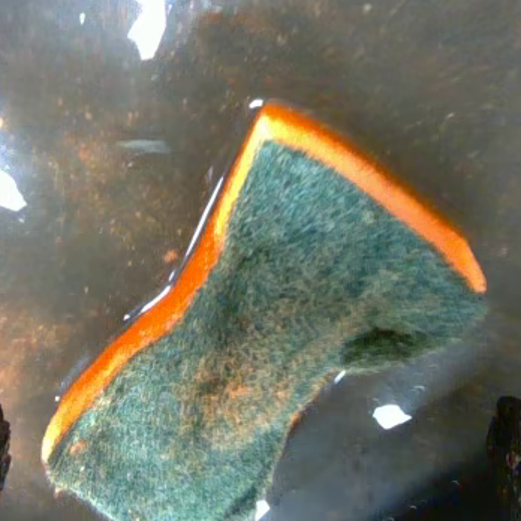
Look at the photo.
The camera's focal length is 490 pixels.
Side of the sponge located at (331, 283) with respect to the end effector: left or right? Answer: Right
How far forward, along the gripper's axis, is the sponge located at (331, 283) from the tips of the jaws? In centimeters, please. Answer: 2.7 centimeters
